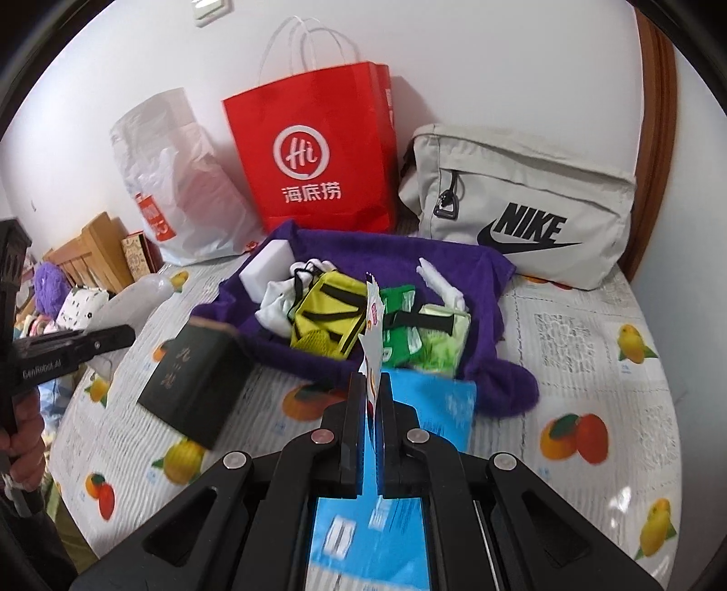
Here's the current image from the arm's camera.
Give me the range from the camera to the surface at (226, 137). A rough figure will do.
approximately 43 centimeters
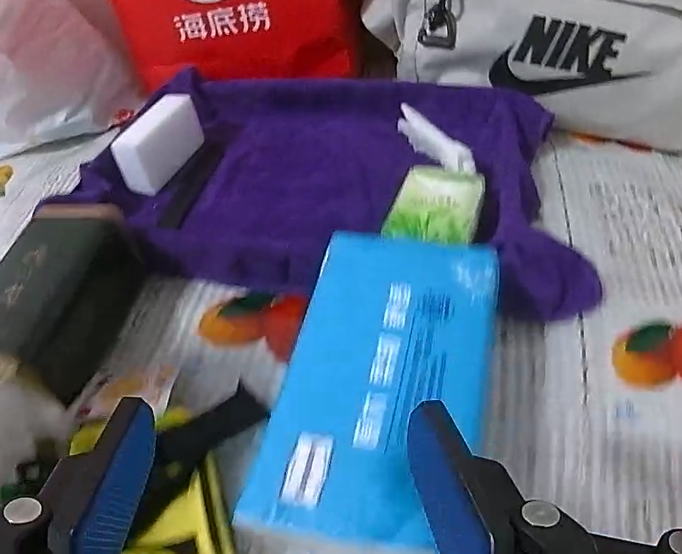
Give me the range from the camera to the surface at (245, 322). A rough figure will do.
approximately 31 centimeters
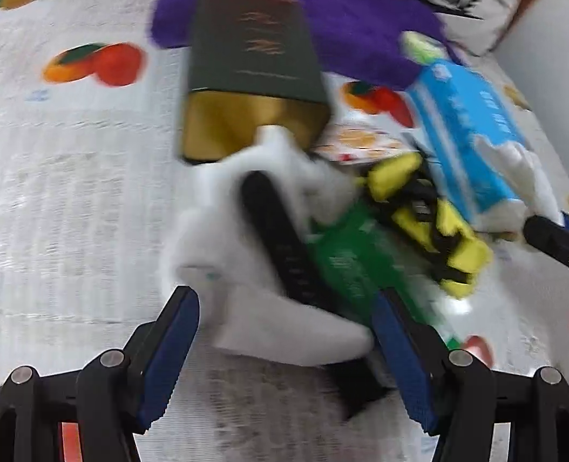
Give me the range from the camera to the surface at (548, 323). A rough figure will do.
approximately 24 centimeters
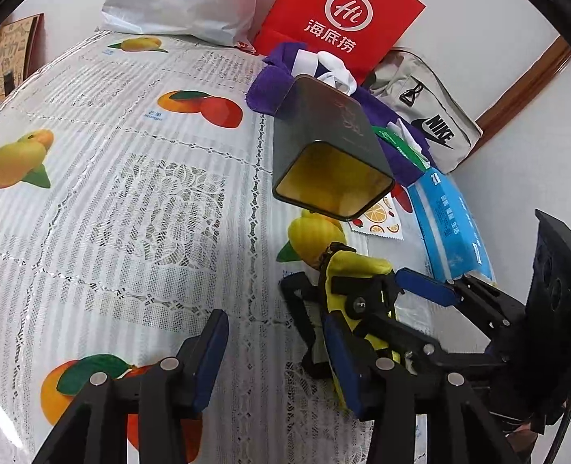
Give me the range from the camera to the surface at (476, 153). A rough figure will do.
approximately 64 centimeters
